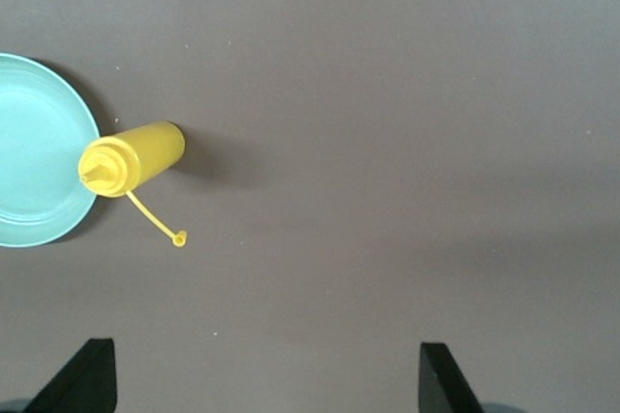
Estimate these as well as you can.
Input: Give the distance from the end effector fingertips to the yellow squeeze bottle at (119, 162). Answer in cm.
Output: 26.1 centimetres.
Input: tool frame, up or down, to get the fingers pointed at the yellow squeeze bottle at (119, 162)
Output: Up.
